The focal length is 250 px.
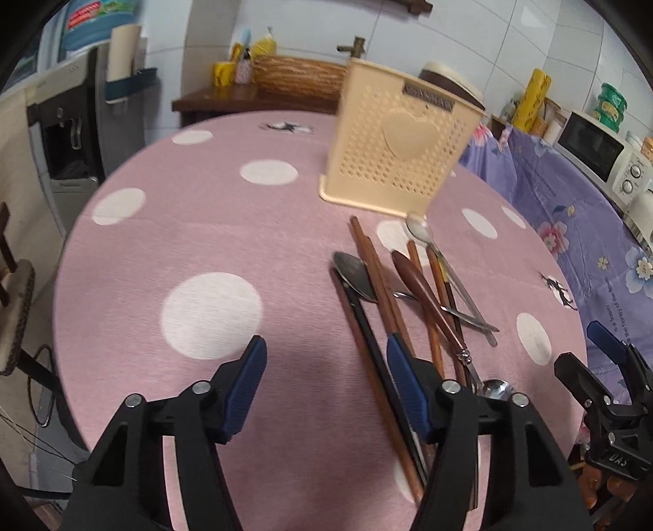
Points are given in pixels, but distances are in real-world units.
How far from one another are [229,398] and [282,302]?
102 mm

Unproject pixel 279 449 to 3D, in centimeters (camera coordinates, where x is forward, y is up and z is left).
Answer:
(10.8, -9.3, 2.5)

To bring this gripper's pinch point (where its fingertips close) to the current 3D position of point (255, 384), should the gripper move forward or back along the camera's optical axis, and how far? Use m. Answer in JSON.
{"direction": "back", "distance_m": 0.037}

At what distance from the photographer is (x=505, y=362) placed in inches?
6.84

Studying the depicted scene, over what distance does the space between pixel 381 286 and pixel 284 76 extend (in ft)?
2.215

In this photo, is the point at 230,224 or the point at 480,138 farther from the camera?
the point at 480,138

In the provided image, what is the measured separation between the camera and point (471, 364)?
159 millimetres

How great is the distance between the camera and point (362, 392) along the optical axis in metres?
0.140

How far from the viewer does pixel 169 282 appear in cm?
15.8

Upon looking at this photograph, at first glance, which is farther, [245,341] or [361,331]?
[361,331]

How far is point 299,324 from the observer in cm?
16.2

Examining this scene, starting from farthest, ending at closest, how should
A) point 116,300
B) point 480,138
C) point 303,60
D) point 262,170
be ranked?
point 480,138, point 303,60, point 262,170, point 116,300

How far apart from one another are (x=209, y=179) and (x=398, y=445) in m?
0.306

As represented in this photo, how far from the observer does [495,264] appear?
10.63 inches

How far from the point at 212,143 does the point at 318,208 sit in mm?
223

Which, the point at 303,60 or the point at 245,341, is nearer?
the point at 245,341

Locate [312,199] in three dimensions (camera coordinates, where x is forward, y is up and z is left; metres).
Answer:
(0.261, 0.081, 0.015)

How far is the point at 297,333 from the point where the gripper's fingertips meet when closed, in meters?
0.033

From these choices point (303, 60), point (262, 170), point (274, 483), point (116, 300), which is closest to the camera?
point (274, 483)

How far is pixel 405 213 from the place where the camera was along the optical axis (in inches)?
10.87

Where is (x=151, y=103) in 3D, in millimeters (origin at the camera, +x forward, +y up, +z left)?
(537, 580, 598)

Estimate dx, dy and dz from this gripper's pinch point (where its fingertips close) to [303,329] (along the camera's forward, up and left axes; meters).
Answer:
(0.030, -0.001, 0.015)

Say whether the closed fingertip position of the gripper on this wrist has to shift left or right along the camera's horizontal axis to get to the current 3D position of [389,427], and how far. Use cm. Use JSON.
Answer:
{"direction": "right", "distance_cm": 3.7}

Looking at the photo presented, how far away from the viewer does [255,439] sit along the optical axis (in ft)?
0.357

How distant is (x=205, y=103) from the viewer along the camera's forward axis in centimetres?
53.1

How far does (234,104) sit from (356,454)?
772 mm

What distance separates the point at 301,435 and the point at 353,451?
3.1 cm
